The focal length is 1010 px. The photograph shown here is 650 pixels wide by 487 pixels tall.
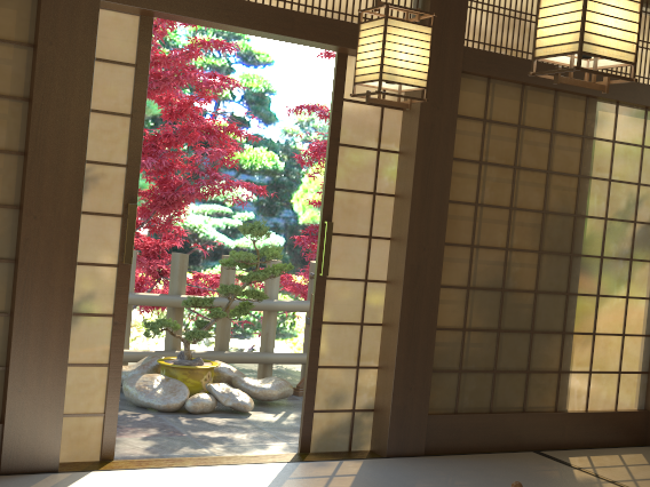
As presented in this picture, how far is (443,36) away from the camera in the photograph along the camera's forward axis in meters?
5.67

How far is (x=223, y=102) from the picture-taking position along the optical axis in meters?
11.8

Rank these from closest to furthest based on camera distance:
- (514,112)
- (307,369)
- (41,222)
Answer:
1. (41,222)
2. (307,369)
3. (514,112)

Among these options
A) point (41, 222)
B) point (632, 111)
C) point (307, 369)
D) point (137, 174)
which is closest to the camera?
point (41, 222)

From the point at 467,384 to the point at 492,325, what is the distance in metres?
0.39

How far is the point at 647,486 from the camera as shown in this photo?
5.47 meters

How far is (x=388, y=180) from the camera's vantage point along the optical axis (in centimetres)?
582

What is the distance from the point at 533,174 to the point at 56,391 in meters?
3.04

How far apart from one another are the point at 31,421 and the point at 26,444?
0.11 meters

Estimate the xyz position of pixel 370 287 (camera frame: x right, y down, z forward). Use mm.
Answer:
(261, 252, 5813)

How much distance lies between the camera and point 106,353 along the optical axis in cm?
518

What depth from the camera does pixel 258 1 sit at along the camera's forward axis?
5278 millimetres

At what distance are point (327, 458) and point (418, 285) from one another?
3.56 ft

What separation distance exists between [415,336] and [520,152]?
1316mm

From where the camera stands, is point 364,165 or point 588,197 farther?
point 588,197

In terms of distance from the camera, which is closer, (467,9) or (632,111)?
(467,9)

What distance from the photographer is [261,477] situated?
506cm

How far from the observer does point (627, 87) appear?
20.7ft

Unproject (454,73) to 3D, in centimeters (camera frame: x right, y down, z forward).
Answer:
(74, -97, 573)

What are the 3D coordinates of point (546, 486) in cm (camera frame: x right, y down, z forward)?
(117, 129, 531)

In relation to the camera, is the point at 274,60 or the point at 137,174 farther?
the point at 274,60

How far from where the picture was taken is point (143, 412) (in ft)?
22.7

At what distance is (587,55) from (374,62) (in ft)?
3.75
